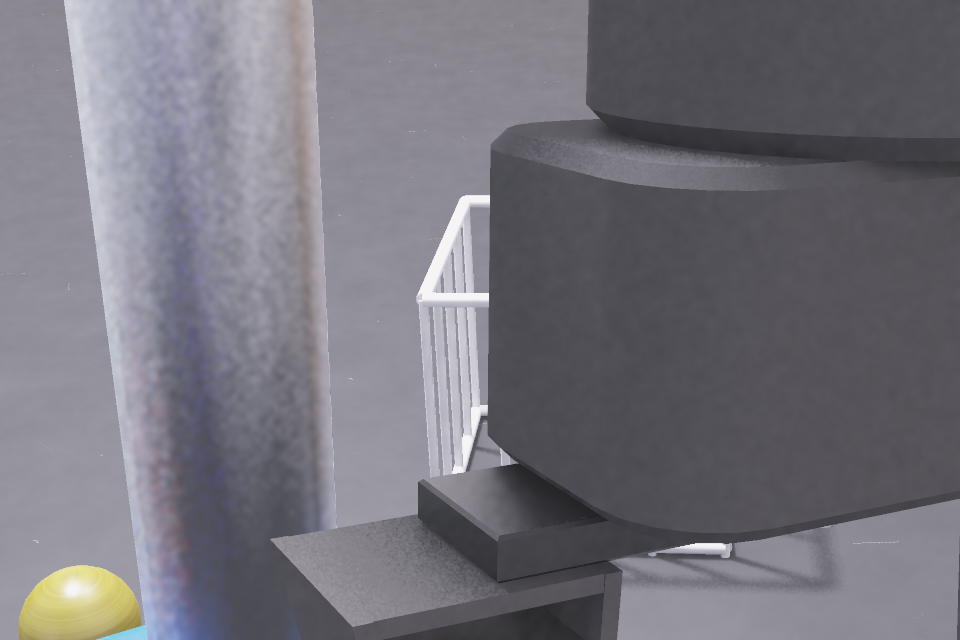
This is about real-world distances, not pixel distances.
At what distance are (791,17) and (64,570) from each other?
0.726 m

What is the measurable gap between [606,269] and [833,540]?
804mm

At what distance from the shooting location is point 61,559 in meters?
0.950

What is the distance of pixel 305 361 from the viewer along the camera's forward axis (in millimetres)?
421

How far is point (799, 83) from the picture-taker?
0.160m

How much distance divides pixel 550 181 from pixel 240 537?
0.285 meters

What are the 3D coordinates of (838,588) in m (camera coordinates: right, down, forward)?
(0.216, 0.162, 0.876)

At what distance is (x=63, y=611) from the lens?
78.8cm

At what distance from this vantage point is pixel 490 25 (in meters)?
2.527

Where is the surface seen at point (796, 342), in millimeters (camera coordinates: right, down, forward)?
(35, 2, 162)

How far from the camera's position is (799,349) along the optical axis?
0.162 metres

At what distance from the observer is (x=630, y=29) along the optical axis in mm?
174

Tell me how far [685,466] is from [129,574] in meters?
0.817

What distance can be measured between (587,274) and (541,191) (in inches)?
0.54

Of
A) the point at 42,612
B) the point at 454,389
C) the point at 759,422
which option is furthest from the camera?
the point at 454,389

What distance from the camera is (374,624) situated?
0.161 meters

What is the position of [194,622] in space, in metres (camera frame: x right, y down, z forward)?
(-0.088, 0.094, 0.451)

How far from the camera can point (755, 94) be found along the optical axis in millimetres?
163

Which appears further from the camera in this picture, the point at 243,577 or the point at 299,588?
the point at 243,577

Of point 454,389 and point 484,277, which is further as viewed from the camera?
point 484,277

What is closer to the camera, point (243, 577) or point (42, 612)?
point (243, 577)

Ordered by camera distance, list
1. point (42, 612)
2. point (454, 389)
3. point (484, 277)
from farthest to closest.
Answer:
1. point (484, 277)
2. point (454, 389)
3. point (42, 612)
